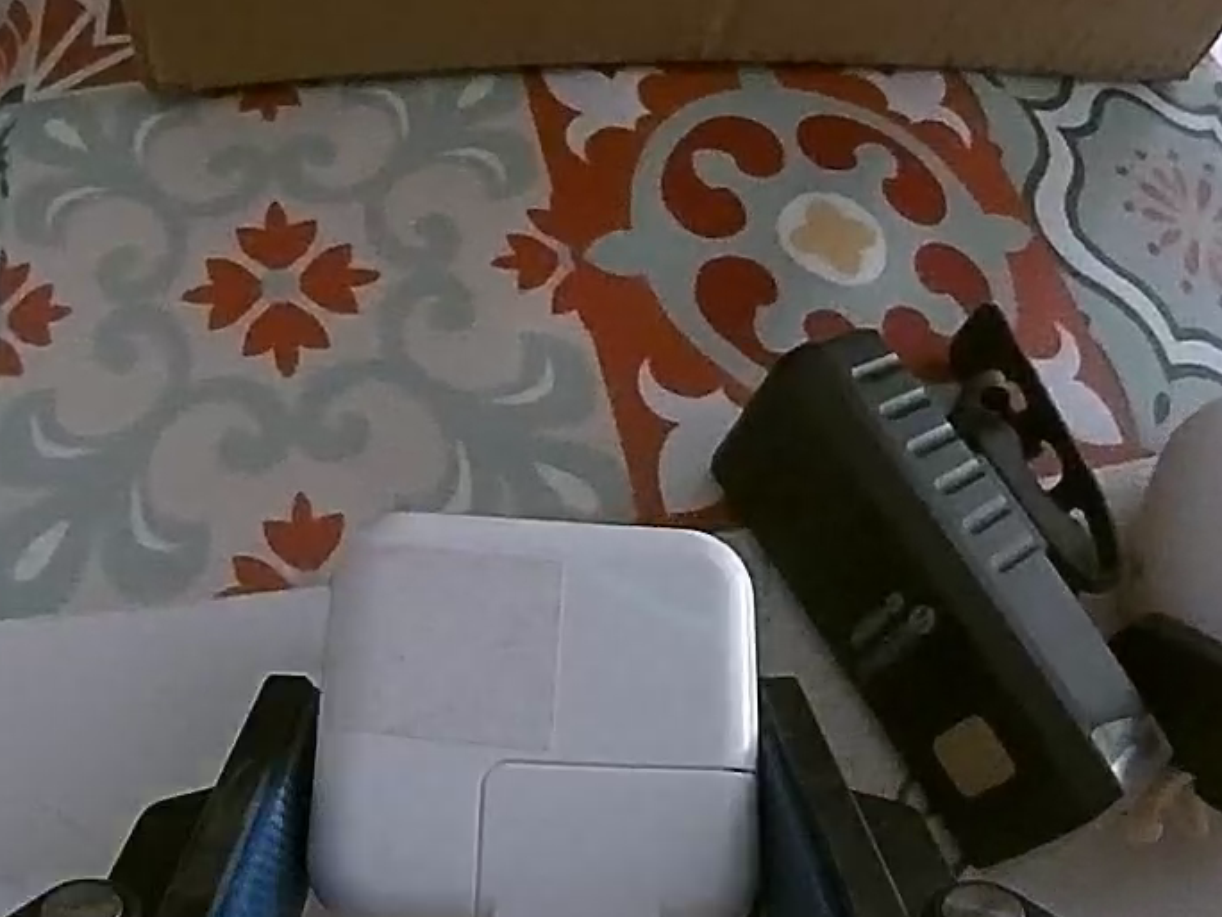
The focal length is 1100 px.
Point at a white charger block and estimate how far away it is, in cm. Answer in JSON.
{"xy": [536, 749], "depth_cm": 9.8}
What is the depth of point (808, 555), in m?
0.14
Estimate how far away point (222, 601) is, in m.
0.14
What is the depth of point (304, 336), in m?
0.16
